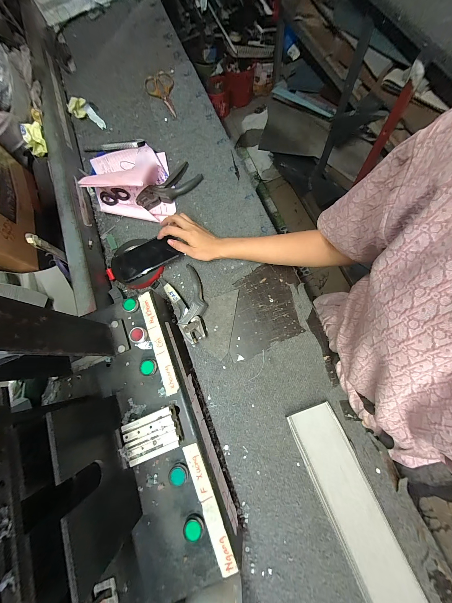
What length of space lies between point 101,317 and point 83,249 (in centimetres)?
16.0

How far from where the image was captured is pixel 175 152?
0.59m

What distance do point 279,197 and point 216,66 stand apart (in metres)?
1.03

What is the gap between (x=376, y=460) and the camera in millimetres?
380

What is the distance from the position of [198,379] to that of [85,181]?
51.1 centimetres

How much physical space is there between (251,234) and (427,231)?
14.60 inches

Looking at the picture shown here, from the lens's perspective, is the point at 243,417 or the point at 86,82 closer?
the point at 243,417

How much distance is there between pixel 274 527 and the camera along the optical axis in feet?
1.22

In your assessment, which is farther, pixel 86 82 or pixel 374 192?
pixel 86 82

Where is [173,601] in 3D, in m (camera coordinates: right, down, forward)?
(-0.072, 0.413, 0.297)

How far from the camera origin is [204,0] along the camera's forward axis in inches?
48.43

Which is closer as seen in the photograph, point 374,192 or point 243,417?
point 374,192

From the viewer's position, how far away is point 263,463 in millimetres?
398

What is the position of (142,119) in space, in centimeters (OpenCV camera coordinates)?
(-24.3, -52.9, 62.7)

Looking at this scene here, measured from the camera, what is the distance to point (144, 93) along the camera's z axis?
0.64m

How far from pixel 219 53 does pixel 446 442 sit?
88.90 inches

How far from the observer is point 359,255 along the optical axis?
1.079 feet

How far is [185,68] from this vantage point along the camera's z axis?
2.143 feet

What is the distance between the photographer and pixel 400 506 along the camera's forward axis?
35.6cm

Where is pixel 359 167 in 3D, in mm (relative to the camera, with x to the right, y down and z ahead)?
(594, -595, 959)

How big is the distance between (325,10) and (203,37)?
1101mm

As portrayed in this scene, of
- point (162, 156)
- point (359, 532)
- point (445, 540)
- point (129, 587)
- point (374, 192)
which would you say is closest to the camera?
point (374, 192)

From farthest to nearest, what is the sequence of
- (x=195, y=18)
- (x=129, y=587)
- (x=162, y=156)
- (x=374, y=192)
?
1. (x=195, y=18)
2. (x=162, y=156)
3. (x=129, y=587)
4. (x=374, y=192)
